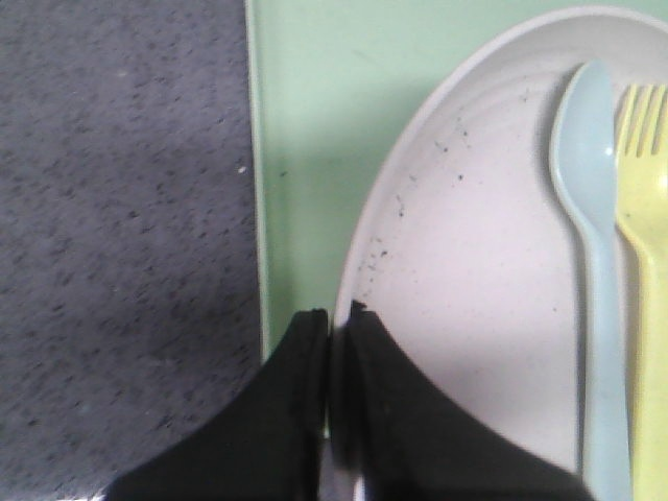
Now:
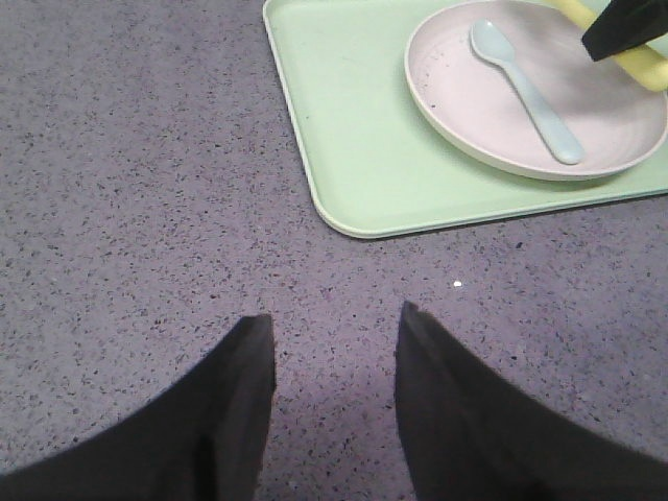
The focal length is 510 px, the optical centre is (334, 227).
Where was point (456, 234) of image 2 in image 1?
hidden
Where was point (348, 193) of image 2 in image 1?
hidden
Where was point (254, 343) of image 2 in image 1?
on the gripper
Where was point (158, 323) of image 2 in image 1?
out of view
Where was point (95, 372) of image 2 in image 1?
out of view
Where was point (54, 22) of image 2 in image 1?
out of view
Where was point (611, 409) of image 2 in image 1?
out of view
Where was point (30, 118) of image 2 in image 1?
out of view
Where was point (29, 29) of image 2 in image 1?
out of view
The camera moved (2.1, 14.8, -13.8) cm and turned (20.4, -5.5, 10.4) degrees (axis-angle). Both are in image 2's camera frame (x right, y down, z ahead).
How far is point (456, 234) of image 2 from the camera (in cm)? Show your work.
In image 1: hidden, so can't triangulate
Depth ~ 33.1 cm
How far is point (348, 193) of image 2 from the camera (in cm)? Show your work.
In image 1: hidden, so can't triangulate
Depth ~ 34.0 cm
